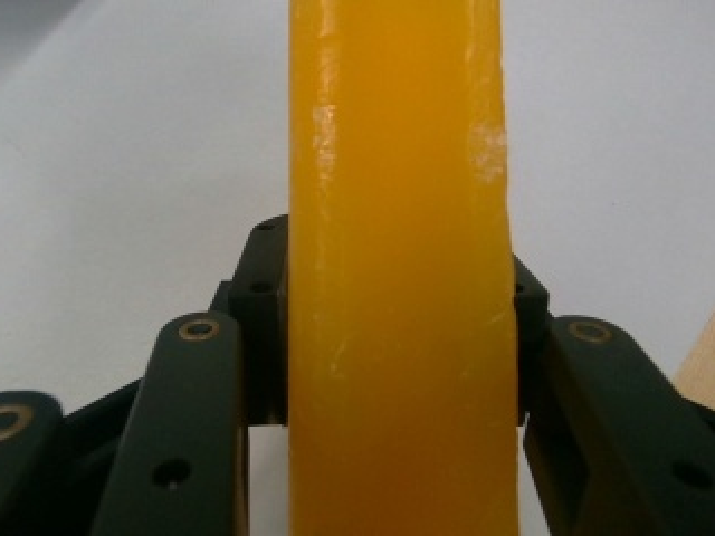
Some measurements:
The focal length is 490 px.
[request] Depth of the spot at pixel (602, 298) minus depth of the spot at pixel (678, 412)?
[reply] 4.2 inches
[request] Depth of the spot at pixel (599, 213) minus depth of the spot at pixel (255, 385)?
[reply] 3.5 inches
[request] Depth of the spot at pixel (687, 103) minus depth of the spot at pixel (432, 470)?
[reply] 4.4 inches
